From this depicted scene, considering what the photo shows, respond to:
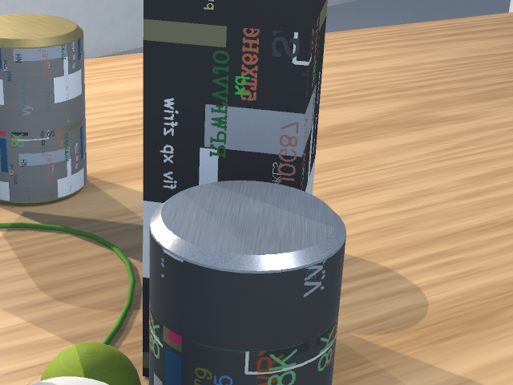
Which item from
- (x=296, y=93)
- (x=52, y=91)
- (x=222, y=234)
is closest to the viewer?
(x=222, y=234)

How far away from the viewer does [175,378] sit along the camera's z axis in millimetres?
356

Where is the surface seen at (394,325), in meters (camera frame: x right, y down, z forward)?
(0.073, 0.070, 0.503)

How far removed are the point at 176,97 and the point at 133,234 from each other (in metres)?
0.210

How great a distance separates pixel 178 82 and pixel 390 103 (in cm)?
48.9

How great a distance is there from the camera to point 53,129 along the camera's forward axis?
59.8 centimetres

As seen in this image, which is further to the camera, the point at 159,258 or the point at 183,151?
the point at 183,151

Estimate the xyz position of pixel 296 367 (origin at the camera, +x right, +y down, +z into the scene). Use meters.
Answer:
(0.015, 0.064, 0.350)

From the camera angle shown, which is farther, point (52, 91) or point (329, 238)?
point (52, 91)

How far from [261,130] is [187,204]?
49mm

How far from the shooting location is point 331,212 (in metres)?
0.365

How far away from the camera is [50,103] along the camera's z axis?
590 mm

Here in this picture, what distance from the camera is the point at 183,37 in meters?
0.381

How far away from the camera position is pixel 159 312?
35.4cm

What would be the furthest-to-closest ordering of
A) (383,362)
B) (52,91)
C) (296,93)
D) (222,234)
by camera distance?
1. (52,91)
2. (383,362)
3. (296,93)
4. (222,234)

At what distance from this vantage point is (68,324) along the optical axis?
1.601 ft

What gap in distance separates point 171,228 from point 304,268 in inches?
2.00

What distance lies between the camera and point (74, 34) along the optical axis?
23.42 inches

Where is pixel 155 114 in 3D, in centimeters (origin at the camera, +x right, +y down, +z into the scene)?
(-4.2, -3.2, 39.6)

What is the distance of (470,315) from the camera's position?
51.6cm

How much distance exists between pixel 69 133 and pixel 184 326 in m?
0.294

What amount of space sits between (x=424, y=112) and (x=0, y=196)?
388 mm

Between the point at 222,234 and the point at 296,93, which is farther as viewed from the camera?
the point at 296,93
